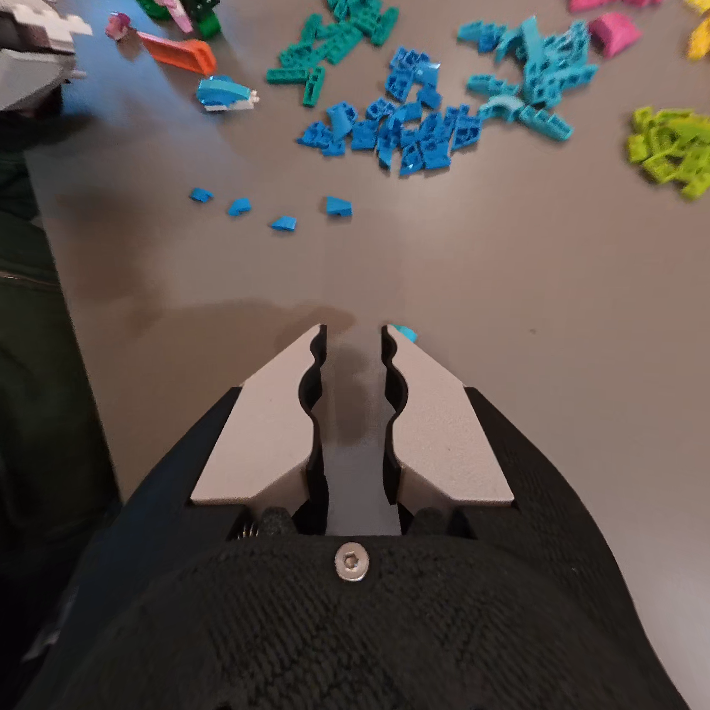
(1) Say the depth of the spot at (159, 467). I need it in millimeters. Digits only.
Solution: 70
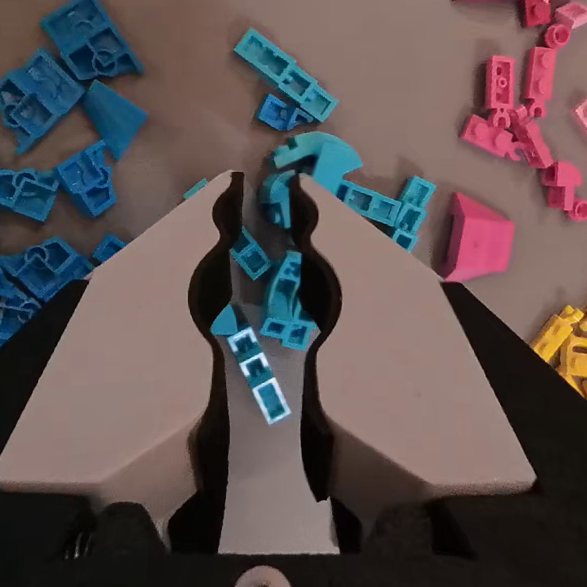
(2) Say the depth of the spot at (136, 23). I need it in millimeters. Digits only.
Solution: 137
